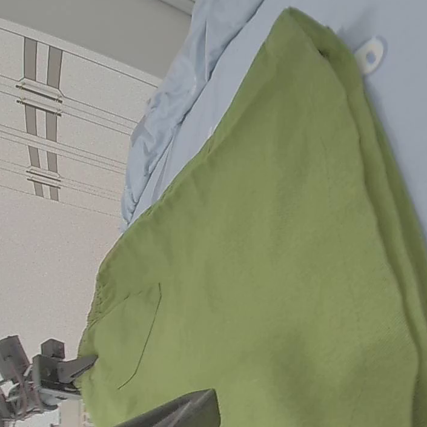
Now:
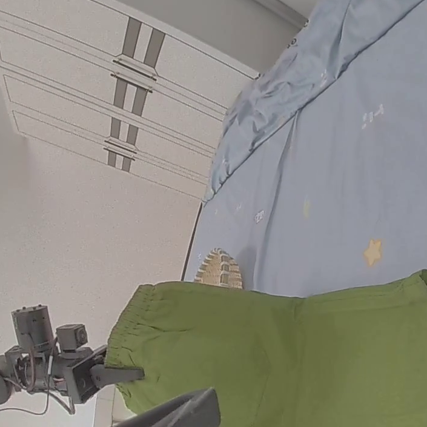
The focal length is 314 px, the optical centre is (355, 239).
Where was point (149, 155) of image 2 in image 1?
[73, 181]
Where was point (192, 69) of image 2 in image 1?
[97, 85]
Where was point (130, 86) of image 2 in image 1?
[38, 111]
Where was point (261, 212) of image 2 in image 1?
hidden
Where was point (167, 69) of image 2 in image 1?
[71, 89]
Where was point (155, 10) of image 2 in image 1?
[52, 26]
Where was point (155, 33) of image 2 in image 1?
[53, 51]
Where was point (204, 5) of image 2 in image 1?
[105, 13]
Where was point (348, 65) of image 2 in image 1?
[217, 61]
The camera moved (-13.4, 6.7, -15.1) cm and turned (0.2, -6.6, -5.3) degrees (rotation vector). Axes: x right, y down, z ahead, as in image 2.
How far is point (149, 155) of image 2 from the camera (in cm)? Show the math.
Match in image 1: (73, 181)
Lens distortion: too large to triangulate
Depth ≈ 194.3 cm
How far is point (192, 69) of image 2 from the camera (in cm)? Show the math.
Match in image 1: (97, 85)
Lens distortion: too large to triangulate
Depth ≈ 128.6 cm
